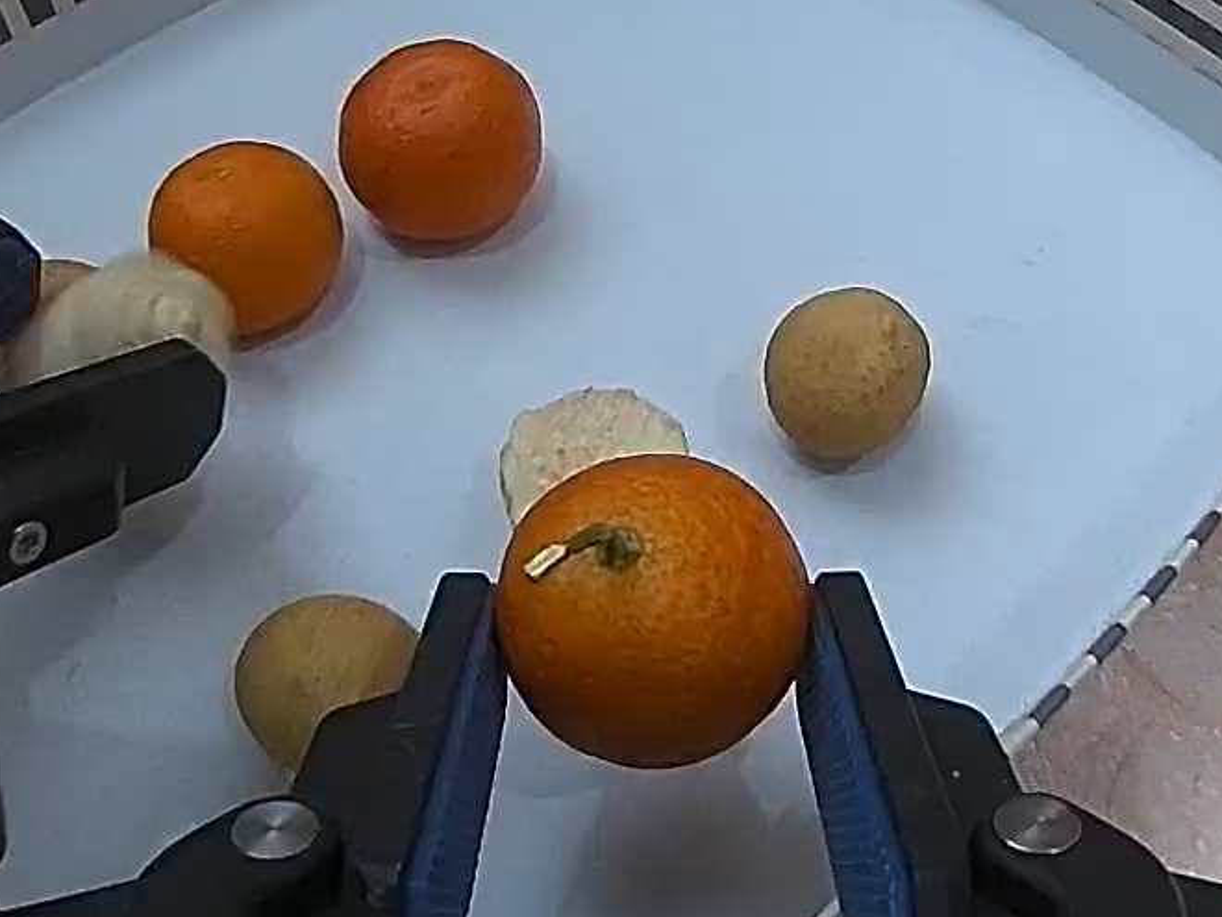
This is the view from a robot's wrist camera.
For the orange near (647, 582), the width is three centimetres.
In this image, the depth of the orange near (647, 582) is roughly ten centimetres.
